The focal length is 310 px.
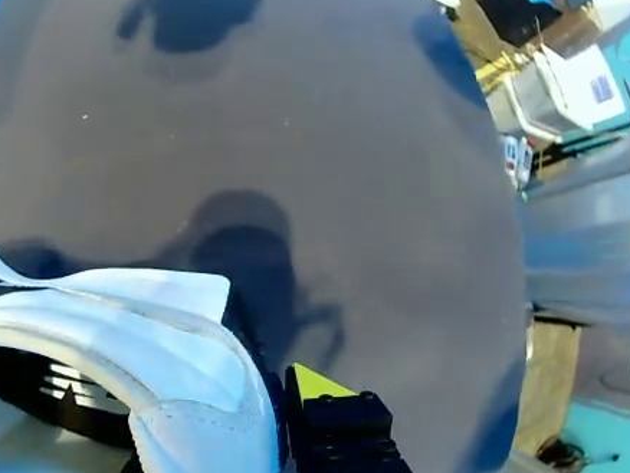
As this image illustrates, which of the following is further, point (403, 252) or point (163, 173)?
point (403, 252)

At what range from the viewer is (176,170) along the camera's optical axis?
0.645 ft

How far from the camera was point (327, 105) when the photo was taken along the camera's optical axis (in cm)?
23.1

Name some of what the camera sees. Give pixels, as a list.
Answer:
- white shoe (98, 331)

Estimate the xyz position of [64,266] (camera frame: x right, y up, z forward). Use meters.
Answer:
(-0.183, -0.021, 0.167)

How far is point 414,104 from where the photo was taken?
254 mm

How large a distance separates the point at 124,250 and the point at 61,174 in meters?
0.09

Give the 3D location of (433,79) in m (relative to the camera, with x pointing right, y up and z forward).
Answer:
(0.127, 0.159, 0.266)

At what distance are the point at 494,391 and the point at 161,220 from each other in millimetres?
347

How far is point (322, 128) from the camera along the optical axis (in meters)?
0.23

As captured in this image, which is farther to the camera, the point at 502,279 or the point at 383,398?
the point at 502,279

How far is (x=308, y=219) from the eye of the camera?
8.51 inches

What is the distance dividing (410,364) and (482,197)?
0.547 ft

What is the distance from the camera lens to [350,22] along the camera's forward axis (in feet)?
0.83

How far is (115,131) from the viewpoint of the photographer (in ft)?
0.61

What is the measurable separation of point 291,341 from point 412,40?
1.042 feet

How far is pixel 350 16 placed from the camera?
0.832ft

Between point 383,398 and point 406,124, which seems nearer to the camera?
point 383,398
